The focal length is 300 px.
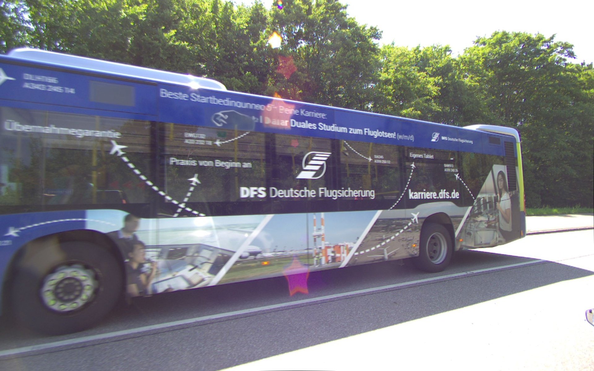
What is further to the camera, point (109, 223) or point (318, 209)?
point (318, 209)

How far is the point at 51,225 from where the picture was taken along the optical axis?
3.18m

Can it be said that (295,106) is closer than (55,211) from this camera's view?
No

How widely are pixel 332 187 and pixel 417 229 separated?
6.73 feet

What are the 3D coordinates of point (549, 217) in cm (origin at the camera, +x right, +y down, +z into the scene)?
(1509, 170, 1837)

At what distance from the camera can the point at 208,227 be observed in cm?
393

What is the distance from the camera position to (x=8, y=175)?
3.07 m

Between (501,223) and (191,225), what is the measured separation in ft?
22.8

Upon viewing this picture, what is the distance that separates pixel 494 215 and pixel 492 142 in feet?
5.50

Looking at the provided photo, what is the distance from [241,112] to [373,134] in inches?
96.3

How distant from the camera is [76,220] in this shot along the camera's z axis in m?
3.28

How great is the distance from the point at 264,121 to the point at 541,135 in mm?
38395

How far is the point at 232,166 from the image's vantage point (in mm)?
4178

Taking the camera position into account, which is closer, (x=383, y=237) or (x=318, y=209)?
(x=318, y=209)

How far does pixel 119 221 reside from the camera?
347 cm

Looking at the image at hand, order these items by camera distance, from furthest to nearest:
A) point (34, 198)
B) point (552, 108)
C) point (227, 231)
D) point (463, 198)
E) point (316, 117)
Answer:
point (552, 108) > point (463, 198) > point (316, 117) > point (227, 231) > point (34, 198)

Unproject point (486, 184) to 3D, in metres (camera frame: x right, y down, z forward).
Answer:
(4.46, -0.08, 7.26)

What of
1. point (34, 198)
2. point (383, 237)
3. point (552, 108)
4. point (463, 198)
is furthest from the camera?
point (552, 108)

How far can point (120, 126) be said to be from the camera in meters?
5.16

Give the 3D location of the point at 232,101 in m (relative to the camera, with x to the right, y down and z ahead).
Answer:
(-0.92, -1.14, 4.19)

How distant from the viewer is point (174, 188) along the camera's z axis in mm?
3761

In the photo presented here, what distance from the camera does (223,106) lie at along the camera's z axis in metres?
4.12

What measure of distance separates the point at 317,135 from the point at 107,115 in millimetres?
2810
